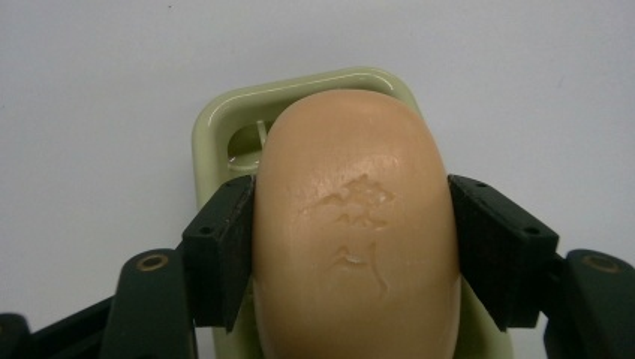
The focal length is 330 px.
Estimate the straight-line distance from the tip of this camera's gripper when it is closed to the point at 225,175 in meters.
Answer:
0.04

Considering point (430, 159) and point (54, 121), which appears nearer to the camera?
point (430, 159)

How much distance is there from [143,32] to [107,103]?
4.6 cm

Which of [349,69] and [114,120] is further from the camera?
[114,120]

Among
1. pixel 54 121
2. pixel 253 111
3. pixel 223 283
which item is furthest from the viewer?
pixel 54 121

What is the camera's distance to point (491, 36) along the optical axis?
0.17 m

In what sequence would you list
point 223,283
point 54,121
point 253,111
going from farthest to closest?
point 54,121
point 253,111
point 223,283

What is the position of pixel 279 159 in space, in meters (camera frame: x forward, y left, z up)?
(0.084, 0.010, 0.005)

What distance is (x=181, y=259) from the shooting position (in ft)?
0.22

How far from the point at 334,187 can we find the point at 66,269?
124 mm

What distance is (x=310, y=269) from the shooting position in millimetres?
74

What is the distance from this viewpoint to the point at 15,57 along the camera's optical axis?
0.17 meters

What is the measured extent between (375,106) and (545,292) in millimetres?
58

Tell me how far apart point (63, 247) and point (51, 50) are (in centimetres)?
10.9

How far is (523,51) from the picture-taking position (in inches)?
6.76

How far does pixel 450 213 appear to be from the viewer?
8.5cm

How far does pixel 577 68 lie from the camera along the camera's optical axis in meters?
0.17

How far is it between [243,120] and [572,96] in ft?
0.53

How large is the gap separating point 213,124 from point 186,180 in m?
0.04

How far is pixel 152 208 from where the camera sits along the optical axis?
0.14m

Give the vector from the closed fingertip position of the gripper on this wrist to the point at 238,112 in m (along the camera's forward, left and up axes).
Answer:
(0.011, 0.040, 0.033)

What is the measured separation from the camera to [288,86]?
0.410ft

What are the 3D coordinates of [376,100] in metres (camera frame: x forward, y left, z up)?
(0.091, -0.016, 0.022)

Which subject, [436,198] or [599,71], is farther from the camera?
[599,71]

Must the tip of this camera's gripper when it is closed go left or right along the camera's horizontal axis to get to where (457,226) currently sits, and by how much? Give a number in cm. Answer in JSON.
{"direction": "right", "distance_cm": 2.8}

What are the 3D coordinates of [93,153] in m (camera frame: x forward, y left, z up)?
(0.150, 0.104, 0.012)

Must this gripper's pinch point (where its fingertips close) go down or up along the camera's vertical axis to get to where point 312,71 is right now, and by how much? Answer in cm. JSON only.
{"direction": "up", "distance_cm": 6.3}
